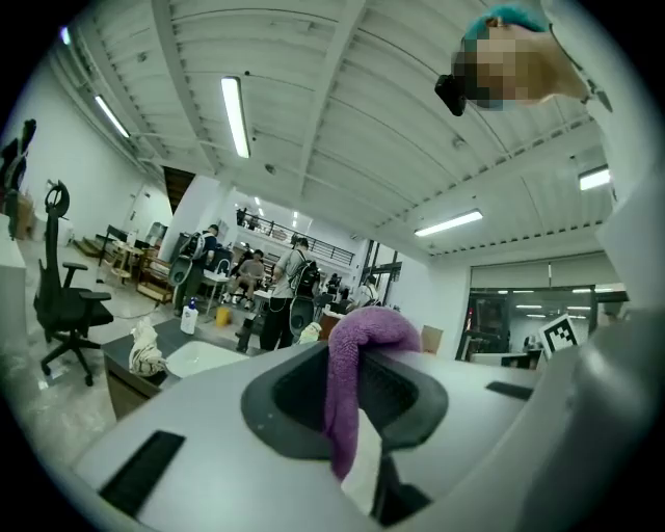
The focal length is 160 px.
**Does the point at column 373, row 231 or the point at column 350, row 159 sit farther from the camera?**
point at column 373, row 231

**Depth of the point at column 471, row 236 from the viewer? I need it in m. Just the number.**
2.54

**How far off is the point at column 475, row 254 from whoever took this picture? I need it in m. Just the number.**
2.89

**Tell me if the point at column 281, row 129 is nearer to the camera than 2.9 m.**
Yes

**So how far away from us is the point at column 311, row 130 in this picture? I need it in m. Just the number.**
1.39

